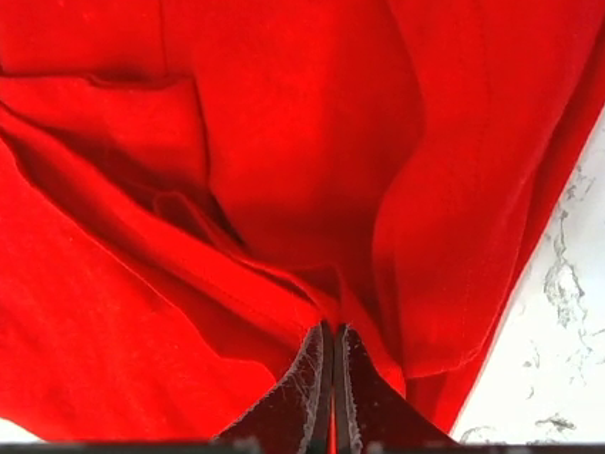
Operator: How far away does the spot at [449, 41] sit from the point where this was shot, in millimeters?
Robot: approximately 134 mm
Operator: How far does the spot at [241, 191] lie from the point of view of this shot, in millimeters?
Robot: approximately 174 mm
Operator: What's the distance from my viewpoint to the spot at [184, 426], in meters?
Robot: approximately 0.224 m
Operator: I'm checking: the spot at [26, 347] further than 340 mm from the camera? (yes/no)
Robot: no
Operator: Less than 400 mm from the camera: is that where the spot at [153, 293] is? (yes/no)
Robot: yes
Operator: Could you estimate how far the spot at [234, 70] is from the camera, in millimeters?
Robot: approximately 166 mm
